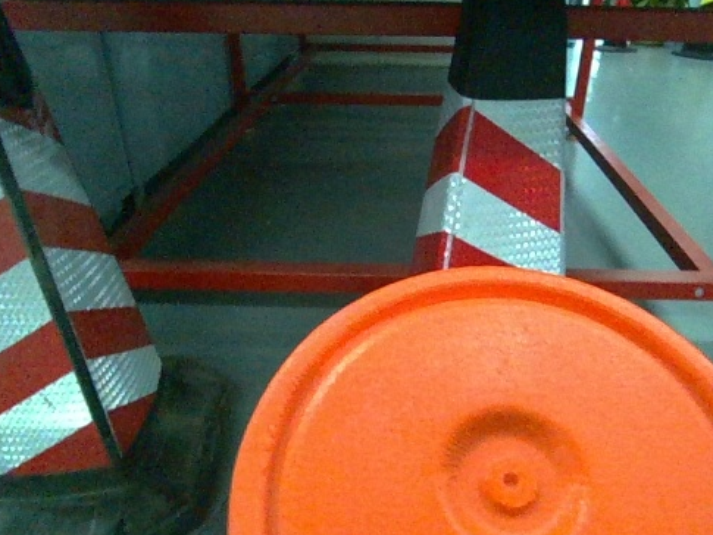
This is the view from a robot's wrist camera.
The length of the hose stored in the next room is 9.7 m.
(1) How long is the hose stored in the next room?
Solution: 9.7 m
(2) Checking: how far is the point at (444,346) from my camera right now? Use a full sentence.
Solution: The point at (444,346) has a depth from the camera of 6.6 centimetres.
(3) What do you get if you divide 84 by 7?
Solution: It's 12
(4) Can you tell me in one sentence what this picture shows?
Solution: A round orange object sits in the foreground, with striped red and white traffic cones and a red metal frame on the floor behind it.
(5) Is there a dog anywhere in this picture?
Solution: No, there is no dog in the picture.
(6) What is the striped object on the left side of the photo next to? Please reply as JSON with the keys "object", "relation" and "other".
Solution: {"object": "striped cone on the left", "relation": "next to", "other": "round orange object"}
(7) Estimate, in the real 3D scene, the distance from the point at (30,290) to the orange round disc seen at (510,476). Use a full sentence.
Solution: The distance separating the point at (30,290) and the orange round disc seen at (510,476) is roughly 64.5 centimetres.
